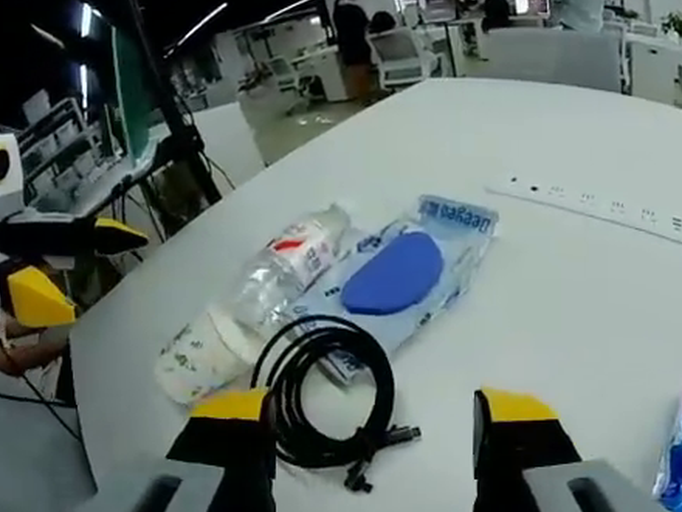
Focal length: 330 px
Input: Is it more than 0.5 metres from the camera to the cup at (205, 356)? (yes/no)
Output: no
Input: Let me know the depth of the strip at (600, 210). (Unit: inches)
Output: 11.2 inches
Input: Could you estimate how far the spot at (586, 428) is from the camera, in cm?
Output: 14.7 centimetres
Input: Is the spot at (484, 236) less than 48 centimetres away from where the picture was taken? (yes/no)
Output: yes
